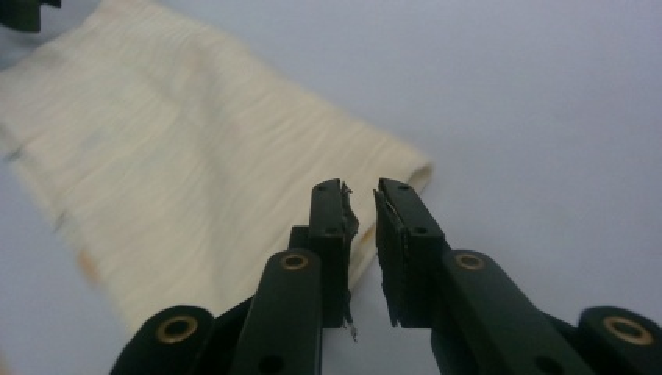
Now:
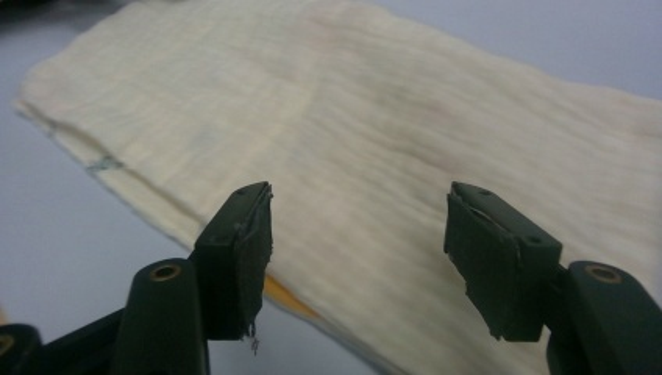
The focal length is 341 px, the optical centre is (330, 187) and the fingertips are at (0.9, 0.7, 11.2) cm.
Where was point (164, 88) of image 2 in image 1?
[80, 101]
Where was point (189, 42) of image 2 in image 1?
[106, 61]
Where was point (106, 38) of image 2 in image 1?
[44, 57]
